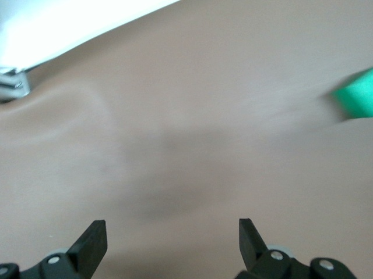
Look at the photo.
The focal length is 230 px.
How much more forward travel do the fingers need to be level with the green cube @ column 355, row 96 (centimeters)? 12.4 centimeters
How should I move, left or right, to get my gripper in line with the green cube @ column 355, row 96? right
